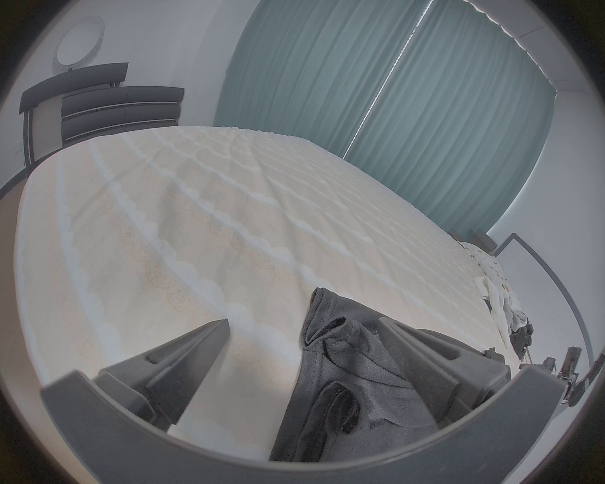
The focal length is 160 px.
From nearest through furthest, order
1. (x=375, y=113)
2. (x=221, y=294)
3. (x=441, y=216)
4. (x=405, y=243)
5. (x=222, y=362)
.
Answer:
(x=222, y=362) → (x=221, y=294) → (x=405, y=243) → (x=375, y=113) → (x=441, y=216)

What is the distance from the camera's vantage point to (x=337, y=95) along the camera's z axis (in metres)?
1.099

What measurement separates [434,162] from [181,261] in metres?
1.747

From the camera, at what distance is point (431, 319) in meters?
0.203

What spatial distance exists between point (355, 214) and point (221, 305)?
0.320 metres

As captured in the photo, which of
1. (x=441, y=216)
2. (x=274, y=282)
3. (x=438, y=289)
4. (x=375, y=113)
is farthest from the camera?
(x=441, y=216)

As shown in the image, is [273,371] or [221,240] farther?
[221,240]

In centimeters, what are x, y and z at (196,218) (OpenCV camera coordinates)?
(-11.5, -2.6, 15.8)

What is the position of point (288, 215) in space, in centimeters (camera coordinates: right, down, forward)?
(-1.9, -3.9, 23.5)

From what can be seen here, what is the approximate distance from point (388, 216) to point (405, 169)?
114.2 cm

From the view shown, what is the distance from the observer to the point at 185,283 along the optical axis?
109 mm

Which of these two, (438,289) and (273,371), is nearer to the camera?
(273,371)

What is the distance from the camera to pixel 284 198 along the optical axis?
0.269m

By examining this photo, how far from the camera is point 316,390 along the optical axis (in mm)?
86

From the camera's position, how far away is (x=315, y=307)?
0.442 feet

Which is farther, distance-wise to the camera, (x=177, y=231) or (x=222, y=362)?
(x=177, y=231)

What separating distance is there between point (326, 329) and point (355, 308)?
0.135 feet

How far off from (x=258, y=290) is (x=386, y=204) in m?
0.598

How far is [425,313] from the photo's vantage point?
208 mm

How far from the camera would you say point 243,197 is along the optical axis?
222 millimetres

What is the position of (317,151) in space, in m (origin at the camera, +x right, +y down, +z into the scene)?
(0.087, -0.500, 0.829)

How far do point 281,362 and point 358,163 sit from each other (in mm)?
1574

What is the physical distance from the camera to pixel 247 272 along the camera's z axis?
0.141 m
